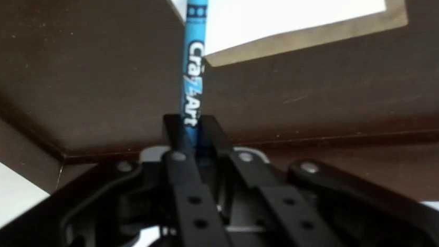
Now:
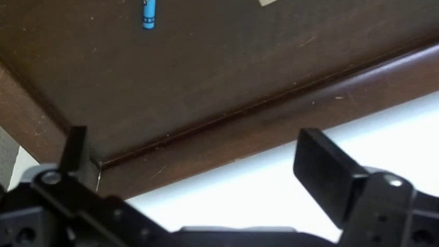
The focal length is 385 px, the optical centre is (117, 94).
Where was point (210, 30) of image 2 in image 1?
[160, 68]
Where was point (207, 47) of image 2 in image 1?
[159, 83]
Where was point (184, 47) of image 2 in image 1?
[130, 79]
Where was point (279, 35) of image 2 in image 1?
[253, 87]
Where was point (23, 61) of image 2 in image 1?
out of view
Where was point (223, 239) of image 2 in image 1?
on the gripper
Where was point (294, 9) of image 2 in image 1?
[274, 64]
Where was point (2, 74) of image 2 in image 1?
out of view
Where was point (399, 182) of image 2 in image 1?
on the gripper
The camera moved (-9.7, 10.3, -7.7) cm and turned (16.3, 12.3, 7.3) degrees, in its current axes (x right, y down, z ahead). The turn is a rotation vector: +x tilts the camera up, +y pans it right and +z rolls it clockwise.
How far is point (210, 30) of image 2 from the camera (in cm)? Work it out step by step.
In image 1: (160, 68)
Lens distortion: small
With the camera's turn undone = (160, 68) rotated by (-16.3, -12.3, -7.3) degrees = (80, 179)
Disparity in y = 179 - 30 = 149 px
Pixels from centre = 179 - 94 = 85 px
Depth = (focal length × move down - pixels from centre × move ahead) / disparity = (385 × 10.3 - 85 × (-7.7)) / 149 = (3965.5 - (-654.5)) / 149 = 4620 / 149 = 31.0 cm
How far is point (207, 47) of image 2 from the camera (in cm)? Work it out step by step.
In image 1: (159, 83)
Lens distortion: small
With the camera's turn undone = (159, 83) rotated by (-16.3, -12.3, -7.3) degrees = (81, 195)
Disparity in y = 195 - 47 = 148 px
Pixels from centre = 195 - 94 = 101 px
Depth = (focal length × move down - pixels from centre × move ahead) / disparity = (385 × 10.3 - 101 × (-7.7)) / 148 = (3965.5 - (-777.7)) / 148 = 4743.2 / 148 = 32.0 cm
